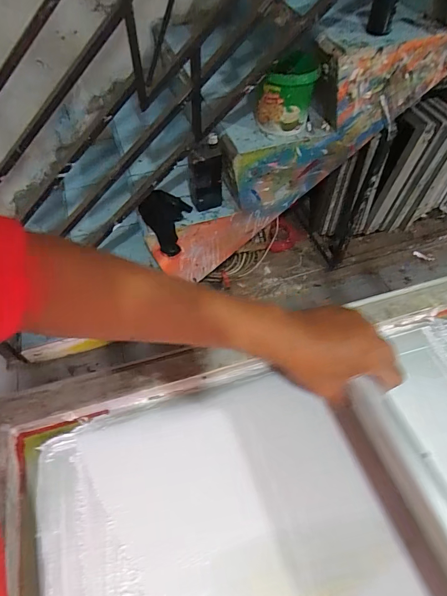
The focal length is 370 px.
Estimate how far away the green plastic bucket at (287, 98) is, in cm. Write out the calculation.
Edge pixels: (298, 50), (274, 134)
Physical span ≈ 23.9 cm
Apparent span = sqrt((298 - 274)^2 + (134 - 50)^2) = 87 px
Depth = focal length * physical span / apparent span = 370 * 23.9 / 87 = 101.6 cm
